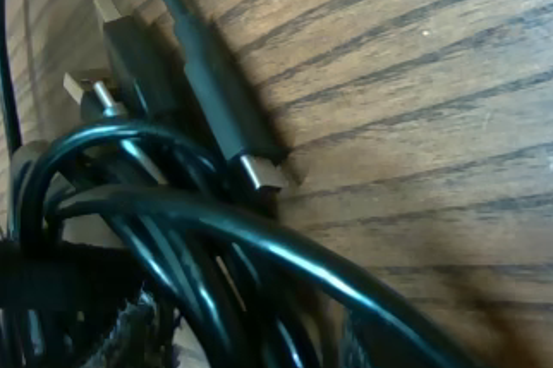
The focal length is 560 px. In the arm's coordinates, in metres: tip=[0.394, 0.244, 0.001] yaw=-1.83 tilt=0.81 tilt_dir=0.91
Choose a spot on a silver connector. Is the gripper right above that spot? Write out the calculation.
Silver connector: pixel (270, 179)
Going straight down, the gripper lands at: (289, 313)
Error right in the image ≈ -0.005 m
Error up in the image ≈ 0.023 m
Image right, in the arm's axes = (cos(yaw), sin(yaw)) = (cos(-1.83), sin(-1.83)) = (-0.256, -0.967)
Image up, in the arm's axes = (-sin(yaw), cos(yaw)) = (0.967, -0.256)
Move = error right × image right + error up × image up = -0.005 × (-0.256, -0.967) + 0.023 × (0.967, -0.256) = (0.024, -0.001) m
Goal = tip + move = (0.394, 0.244) + (0.024, -0.001) = (0.418, 0.243) m
Distance to move = √(0.024² + (-0.001)²) = 0.024 m
Lined up (within 0.02 m)? 0.024 ≥ 0.02, so no
